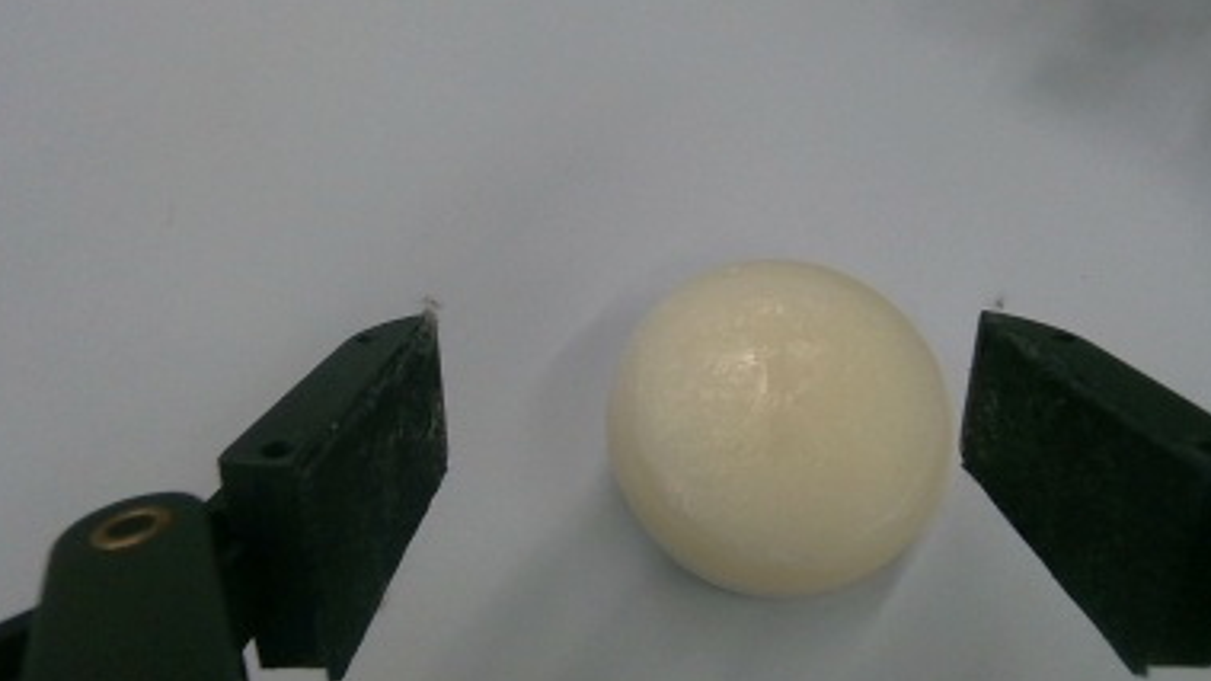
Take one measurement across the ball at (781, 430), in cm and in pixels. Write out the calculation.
True size ≈ 6.6 cm
Endpoints: (781, 260), (781, 596)
Size in pixels = 596 - 260 = 336 px
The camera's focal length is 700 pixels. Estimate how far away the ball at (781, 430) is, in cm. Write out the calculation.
Depth = focal length · true size / size in pixels = 700 · 6.6 / 336 = 13.8 cm
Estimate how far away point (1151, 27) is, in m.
0.222
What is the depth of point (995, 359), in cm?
9.0
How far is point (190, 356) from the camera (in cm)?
17.7
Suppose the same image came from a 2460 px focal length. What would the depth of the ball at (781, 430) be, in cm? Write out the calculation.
Depth = focal length · true size / size in pixels = 2460 · 6.6 / 336 = 48.3 cm
